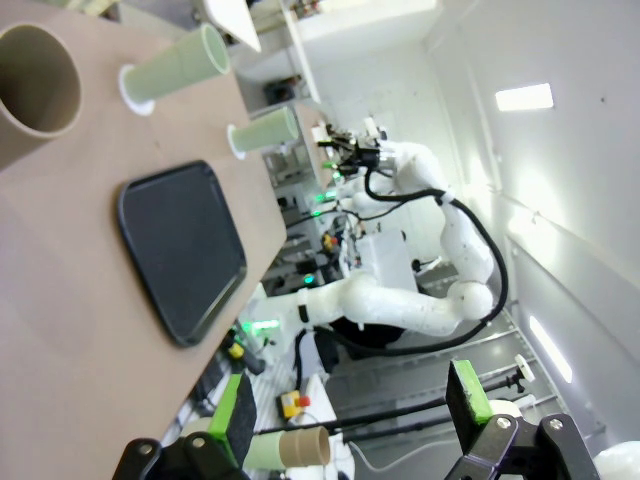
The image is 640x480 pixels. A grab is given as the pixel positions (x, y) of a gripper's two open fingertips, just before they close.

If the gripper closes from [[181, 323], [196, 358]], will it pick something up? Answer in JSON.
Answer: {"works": true}

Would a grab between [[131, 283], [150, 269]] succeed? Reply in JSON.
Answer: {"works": true}

